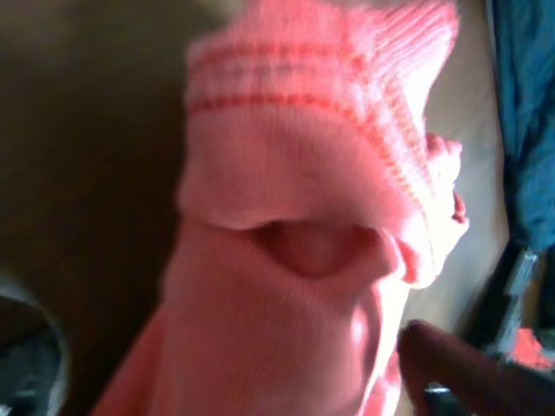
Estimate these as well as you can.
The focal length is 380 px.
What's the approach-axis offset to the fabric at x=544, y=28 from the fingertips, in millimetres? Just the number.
292
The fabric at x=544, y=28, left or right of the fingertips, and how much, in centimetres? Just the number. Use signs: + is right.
27.6
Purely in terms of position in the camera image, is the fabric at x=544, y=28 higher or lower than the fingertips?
higher
